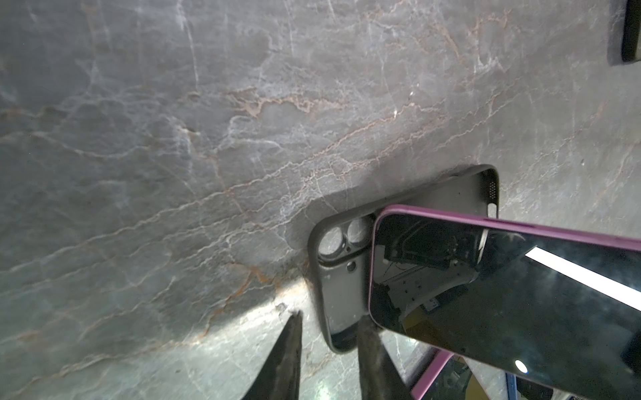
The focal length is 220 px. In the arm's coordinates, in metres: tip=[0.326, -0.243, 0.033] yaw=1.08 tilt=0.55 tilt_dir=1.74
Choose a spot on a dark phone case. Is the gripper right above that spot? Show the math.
Dark phone case: at (461, 193)
Going straight down, the gripper lands at: (303, 293)
Gap right in the picture ≈ 0.113 m
Gap up in the picture ≈ 0.045 m
Picture right, in the arm's axes = (cos(yaw), sin(yaw)) = (cos(1.08), sin(1.08)) = (0.471, 0.882)
Picture up, in the arm's axes = (-sin(yaw), cos(yaw)) = (-0.882, 0.471)
Move = gap right * picture right + gap up * picture up = 0.113 * (0.471, 0.882) + 0.045 * (-0.882, 0.471) = (0.014, 0.121) m
Target = tip + move = (0.326, -0.243) + (0.014, 0.121) = (0.340, -0.122) m
Distance to move = sqrt(0.014^2 + 0.121^2) = 0.122 m
Lined up (within 0.02 m)? 0.122 >= 0.02, so no
